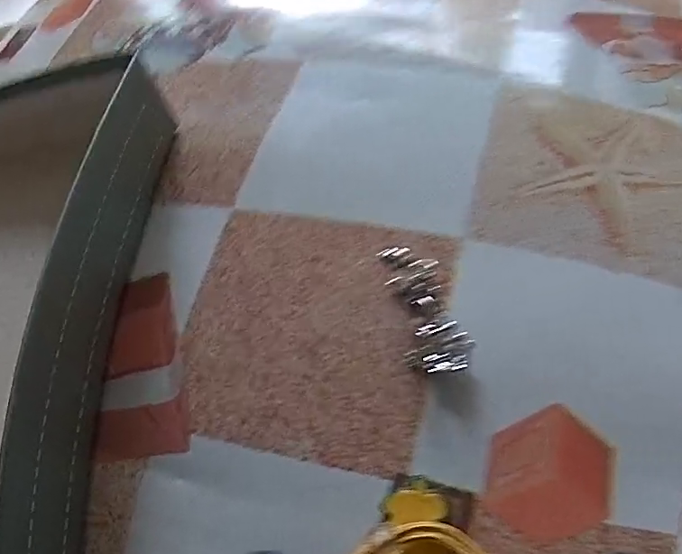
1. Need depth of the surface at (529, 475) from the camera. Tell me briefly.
Seen from the camera, the surface at (529, 475) lies at a depth of 0.11 m.
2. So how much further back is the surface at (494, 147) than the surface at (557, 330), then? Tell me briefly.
The surface at (494, 147) sits deeper in the scene than the surface at (557, 330), by 0.03 m.
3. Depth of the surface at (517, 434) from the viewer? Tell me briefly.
The distance from the camera to the surface at (517, 434) is 0.12 m.
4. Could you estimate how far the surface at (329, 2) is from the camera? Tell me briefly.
Along the camera's viewing axis, the surface at (329, 2) is 0.20 m out.
